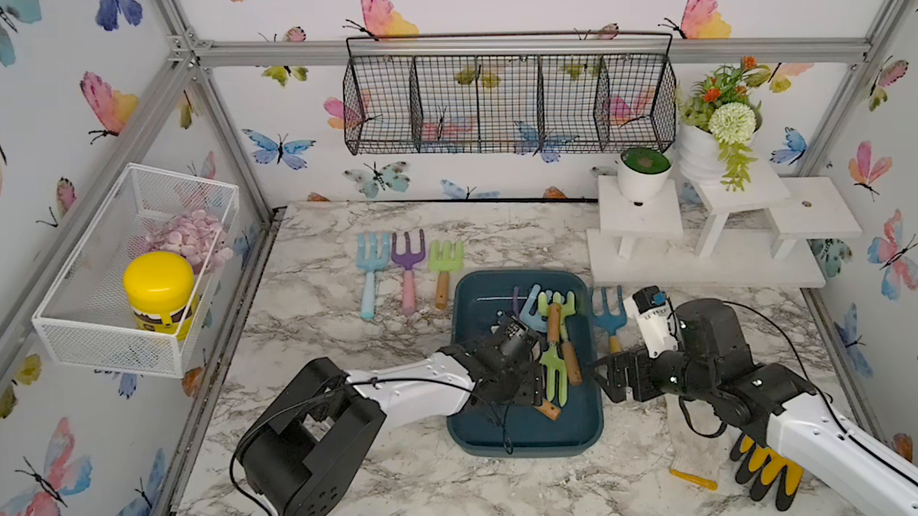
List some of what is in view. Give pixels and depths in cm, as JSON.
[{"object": "teal fork yellow handle", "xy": [608, 319], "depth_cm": 105.9}, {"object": "purple rake pink handle", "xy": [408, 280], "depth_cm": 110.2}, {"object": "white tiered display stand", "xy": [745, 251], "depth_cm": 113.2}]
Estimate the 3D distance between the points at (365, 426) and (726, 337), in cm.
40.9
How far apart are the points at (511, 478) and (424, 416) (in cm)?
32.9
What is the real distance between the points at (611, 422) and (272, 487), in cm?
59.9
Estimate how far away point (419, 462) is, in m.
0.884
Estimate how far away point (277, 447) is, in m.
0.491
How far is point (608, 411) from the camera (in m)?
0.940
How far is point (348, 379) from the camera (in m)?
0.521
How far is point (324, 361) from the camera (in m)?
0.529
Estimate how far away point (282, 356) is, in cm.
100.9
